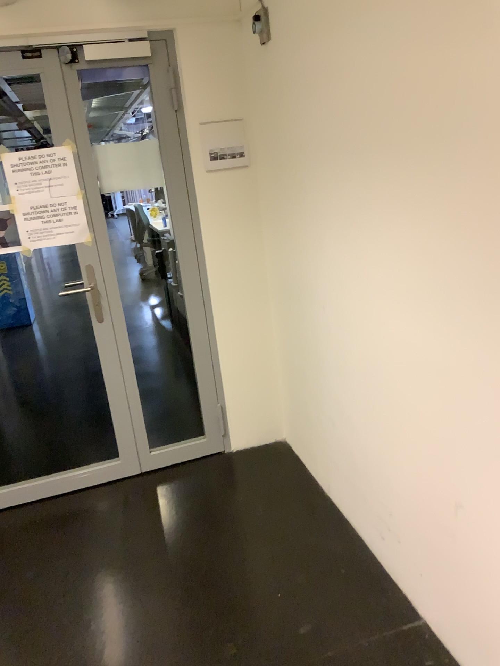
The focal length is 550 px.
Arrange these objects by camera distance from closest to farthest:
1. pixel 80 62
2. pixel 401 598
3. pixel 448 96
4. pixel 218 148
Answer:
1. pixel 448 96
2. pixel 401 598
3. pixel 80 62
4. pixel 218 148

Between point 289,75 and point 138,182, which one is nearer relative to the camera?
point 289,75

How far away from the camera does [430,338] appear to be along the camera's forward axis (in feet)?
4.92

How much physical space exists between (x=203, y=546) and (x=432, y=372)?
134cm

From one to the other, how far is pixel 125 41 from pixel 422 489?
2.12 metres

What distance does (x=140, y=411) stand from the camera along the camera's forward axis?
3613 millimetres

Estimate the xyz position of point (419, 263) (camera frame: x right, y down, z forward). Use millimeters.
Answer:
(457, -169, 1482)

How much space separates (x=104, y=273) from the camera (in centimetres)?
264

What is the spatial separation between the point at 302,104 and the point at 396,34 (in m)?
0.65

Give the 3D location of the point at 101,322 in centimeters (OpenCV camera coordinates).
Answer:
(-72, -2, 268)

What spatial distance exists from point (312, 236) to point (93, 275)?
1096mm

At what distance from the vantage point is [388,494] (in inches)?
76.5

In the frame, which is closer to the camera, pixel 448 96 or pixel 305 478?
pixel 448 96

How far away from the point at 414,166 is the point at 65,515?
7.32 feet

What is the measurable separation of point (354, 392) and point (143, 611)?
112cm

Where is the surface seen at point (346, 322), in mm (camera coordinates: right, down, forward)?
(356, -11, 2018)

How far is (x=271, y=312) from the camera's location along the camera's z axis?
2.90m

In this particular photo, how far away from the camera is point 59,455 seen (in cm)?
310

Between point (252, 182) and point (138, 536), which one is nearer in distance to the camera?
point (138, 536)

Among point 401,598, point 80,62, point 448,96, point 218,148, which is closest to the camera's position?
point 448,96

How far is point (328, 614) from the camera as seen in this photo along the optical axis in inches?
75.9

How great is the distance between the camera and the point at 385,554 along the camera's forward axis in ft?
6.73

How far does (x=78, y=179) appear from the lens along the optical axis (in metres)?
2.49
